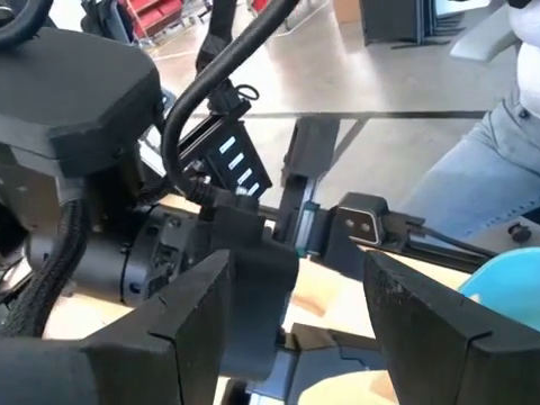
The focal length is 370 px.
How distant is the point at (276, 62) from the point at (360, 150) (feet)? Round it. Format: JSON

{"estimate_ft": 6}

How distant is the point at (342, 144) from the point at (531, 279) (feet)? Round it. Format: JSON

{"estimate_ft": 6}

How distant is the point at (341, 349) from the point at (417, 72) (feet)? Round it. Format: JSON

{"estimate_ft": 8}

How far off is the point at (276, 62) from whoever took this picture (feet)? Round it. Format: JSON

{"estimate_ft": 12}

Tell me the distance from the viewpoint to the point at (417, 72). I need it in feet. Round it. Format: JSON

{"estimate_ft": 8}

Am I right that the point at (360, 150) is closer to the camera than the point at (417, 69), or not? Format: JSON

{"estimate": true}

